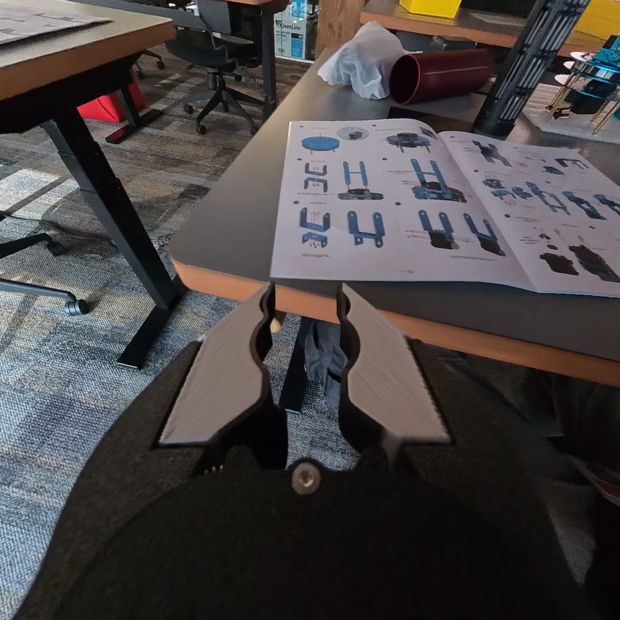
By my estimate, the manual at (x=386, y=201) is 25.0 centimeters from the camera.
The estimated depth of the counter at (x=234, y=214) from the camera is 23.1 centimeters.
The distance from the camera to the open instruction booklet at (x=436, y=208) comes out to 24.5 centimeters.
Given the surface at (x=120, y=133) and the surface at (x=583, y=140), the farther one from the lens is the surface at (x=120, y=133).
